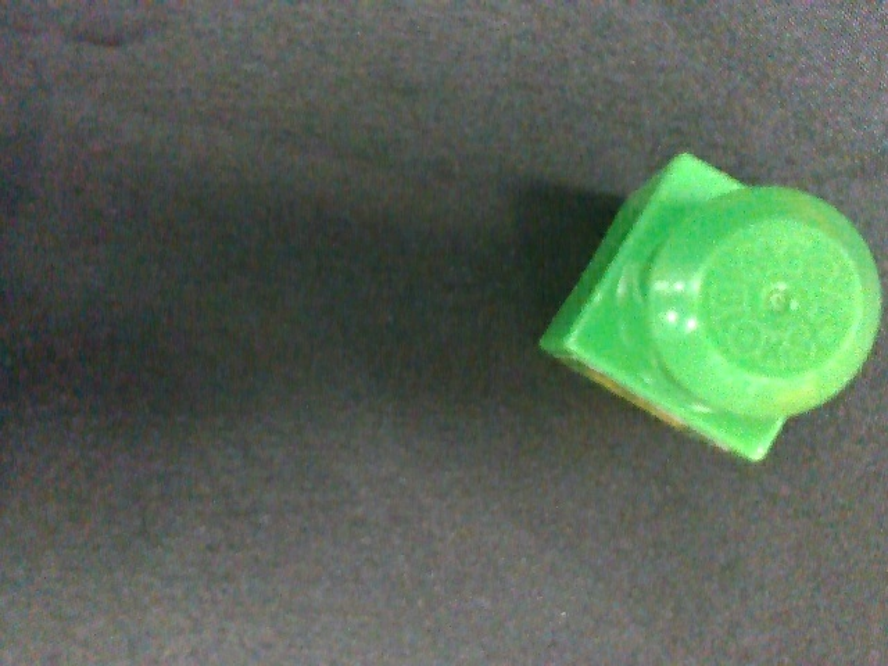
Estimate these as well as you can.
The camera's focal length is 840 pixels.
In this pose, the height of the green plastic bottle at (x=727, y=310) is fifty-seven millimetres.
